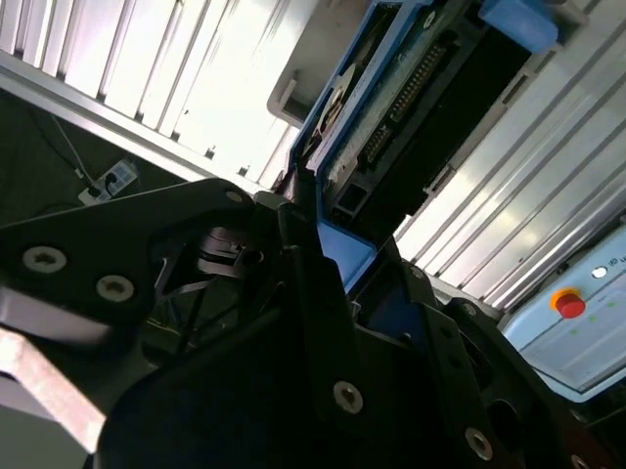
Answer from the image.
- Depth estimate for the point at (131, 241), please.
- Its depth is about 7.7 cm.
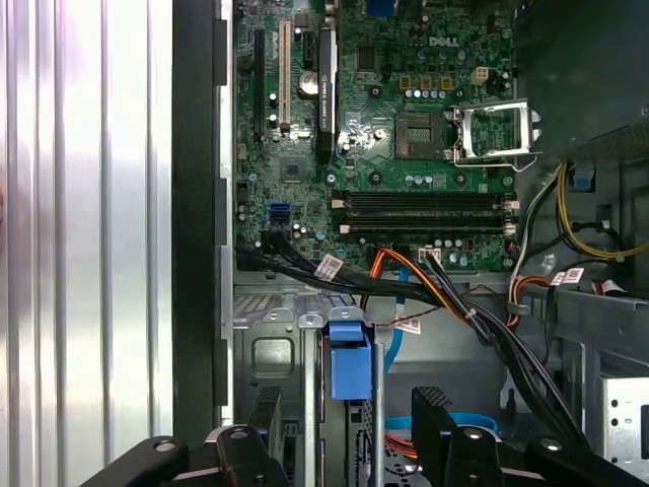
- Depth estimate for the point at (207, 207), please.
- Its depth is about 18.5 cm.
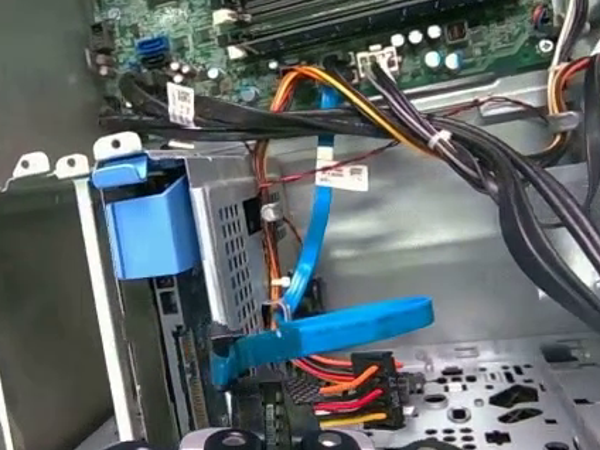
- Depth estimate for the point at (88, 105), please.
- Its depth is about 30.2 cm.
